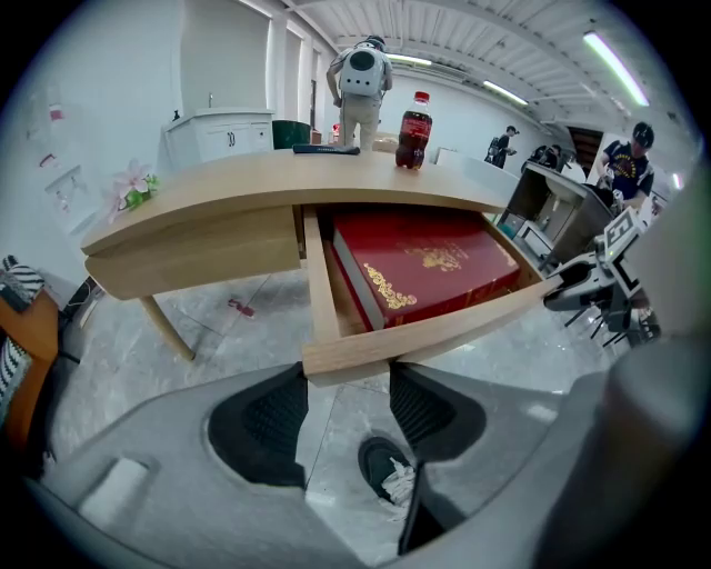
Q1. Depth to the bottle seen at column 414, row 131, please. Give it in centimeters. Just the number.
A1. 24.5

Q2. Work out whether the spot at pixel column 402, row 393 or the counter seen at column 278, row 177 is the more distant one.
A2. counter seen at column 278, row 177

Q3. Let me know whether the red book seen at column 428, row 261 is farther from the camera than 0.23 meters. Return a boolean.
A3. false

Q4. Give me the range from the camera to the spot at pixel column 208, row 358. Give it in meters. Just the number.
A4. 0.406

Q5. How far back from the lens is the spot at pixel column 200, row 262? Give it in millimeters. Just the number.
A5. 181

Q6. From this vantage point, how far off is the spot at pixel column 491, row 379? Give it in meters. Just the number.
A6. 0.436

